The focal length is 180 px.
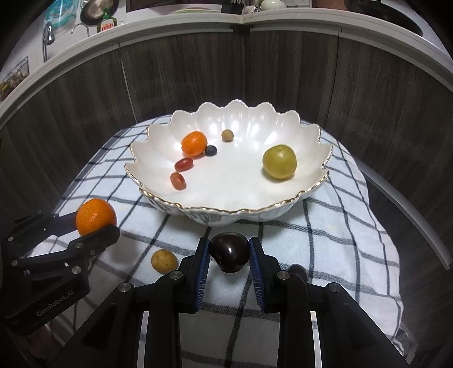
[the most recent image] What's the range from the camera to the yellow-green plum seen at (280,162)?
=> 21.6 cm from the camera.
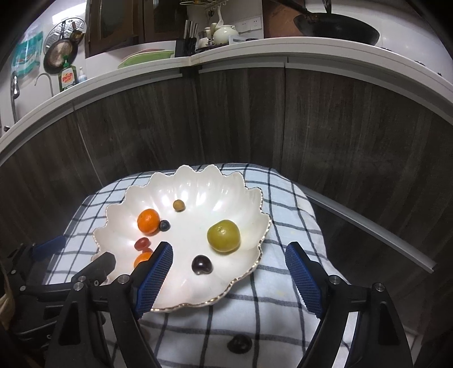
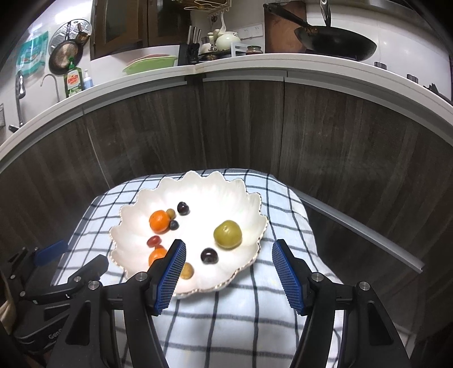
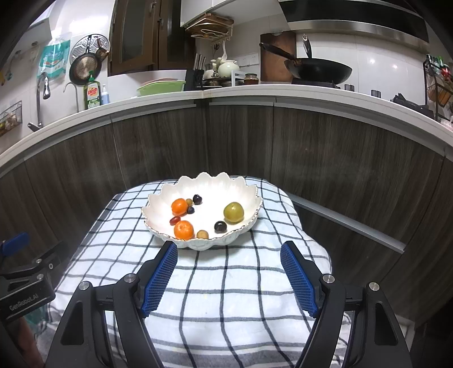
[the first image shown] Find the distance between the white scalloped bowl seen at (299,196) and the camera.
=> 15.0 cm.
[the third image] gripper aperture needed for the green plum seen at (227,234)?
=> Close to 4.8 cm.
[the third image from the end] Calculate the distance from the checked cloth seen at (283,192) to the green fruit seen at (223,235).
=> Straight line: 18.6 cm.
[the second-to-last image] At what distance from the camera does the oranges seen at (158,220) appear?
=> The depth is 31.9 cm.
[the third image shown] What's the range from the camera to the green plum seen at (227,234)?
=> The camera is 27.7 cm from the green plum seen at (227,234).
